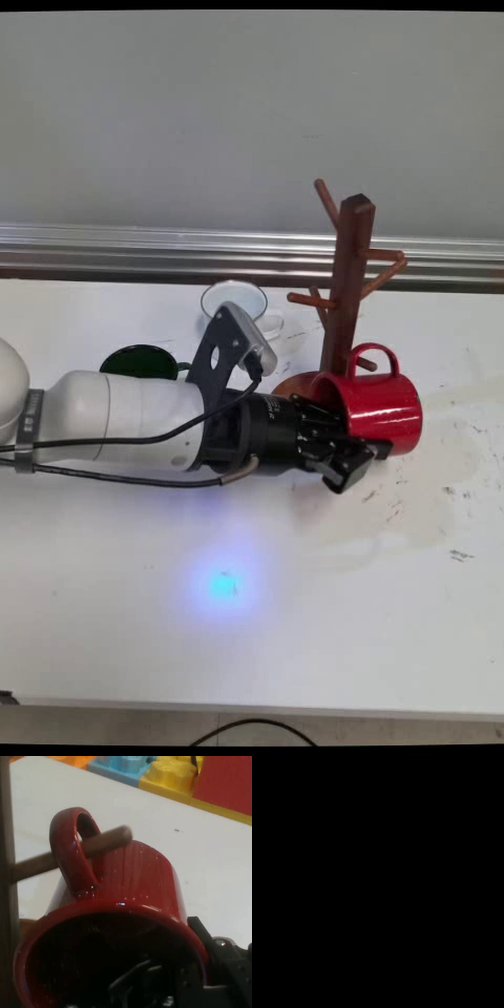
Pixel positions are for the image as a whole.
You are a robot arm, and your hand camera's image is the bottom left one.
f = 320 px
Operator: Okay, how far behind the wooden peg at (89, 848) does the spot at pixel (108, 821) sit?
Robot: 32.9 cm
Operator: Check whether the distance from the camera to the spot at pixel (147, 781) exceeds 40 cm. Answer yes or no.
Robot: yes
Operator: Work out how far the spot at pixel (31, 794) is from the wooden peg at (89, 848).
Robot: 39.2 cm
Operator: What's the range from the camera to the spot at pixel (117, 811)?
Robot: 50.9 cm
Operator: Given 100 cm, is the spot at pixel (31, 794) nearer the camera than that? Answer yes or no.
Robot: yes
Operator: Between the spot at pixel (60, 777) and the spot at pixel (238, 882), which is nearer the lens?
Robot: the spot at pixel (238, 882)
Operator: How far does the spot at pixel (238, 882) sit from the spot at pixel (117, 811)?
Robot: 21.6 cm
